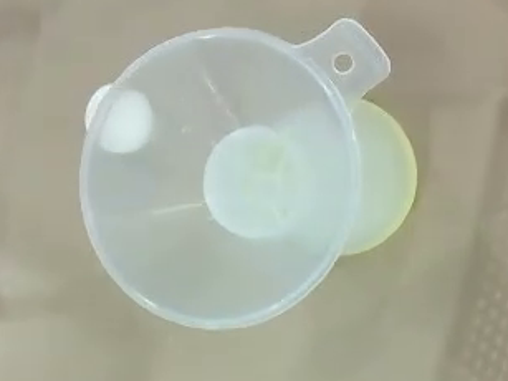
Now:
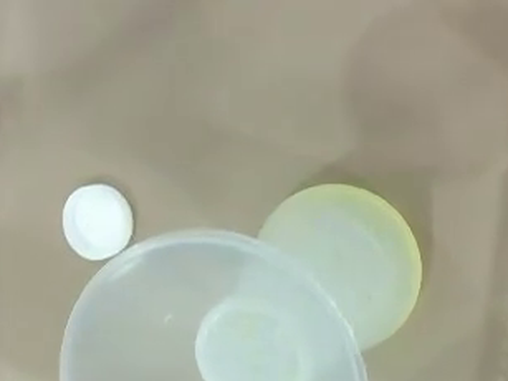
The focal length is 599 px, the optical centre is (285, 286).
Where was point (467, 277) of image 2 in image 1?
[458, 197]
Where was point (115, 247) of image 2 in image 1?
[135, 143]
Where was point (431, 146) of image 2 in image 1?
[435, 73]
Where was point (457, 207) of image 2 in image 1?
[454, 131]
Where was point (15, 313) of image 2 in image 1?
[25, 206]
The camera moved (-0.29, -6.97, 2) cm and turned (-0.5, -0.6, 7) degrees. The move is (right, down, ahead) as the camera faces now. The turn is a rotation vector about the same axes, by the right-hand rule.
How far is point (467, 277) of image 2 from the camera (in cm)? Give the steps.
In image 1: (458, 197)
Lens distortion: too large to triangulate
Estimated depth ≈ 35.6 cm
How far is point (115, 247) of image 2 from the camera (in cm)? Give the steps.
In image 1: (135, 143)
Lens distortion: too large to triangulate
Estimated depth ≈ 41.3 cm
